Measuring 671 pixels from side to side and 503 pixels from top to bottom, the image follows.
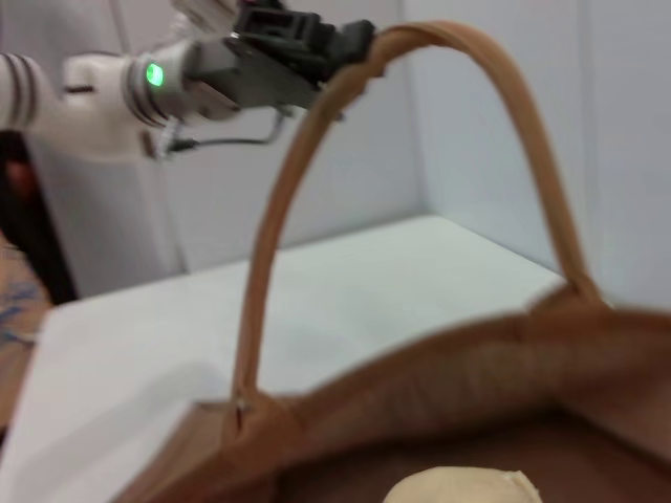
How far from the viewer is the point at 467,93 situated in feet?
2.70

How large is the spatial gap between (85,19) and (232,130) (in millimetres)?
224

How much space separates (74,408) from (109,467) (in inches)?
4.77

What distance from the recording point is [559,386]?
40.8cm

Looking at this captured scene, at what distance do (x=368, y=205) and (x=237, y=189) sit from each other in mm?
205

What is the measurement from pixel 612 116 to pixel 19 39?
71.8 centimetres

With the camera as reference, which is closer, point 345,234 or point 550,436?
point 550,436

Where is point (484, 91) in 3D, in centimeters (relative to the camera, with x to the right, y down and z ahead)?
(17.5, -19.8, 78.2)

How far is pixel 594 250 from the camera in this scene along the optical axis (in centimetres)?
65.5

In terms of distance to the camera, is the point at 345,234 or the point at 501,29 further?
the point at 345,234

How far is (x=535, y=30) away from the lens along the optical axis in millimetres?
656

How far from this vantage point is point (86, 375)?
0.65m

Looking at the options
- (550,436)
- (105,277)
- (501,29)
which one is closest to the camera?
(550,436)

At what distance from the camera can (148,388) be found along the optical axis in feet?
1.99

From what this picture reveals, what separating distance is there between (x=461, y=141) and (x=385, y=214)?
0.599ft

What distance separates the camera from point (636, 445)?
395mm

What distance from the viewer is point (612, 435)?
0.41 meters

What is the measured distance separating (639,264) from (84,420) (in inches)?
20.67

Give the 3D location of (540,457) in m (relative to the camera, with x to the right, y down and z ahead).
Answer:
(0.128, 0.133, 0.415)

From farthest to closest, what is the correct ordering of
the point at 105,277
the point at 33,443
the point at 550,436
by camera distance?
the point at 105,277 > the point at 33,443 > the point at 550,436

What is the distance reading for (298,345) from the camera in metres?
0.65

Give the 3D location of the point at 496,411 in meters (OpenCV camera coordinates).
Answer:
(0.101, 0.104, 0.418)

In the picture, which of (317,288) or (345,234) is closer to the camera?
(317,288)
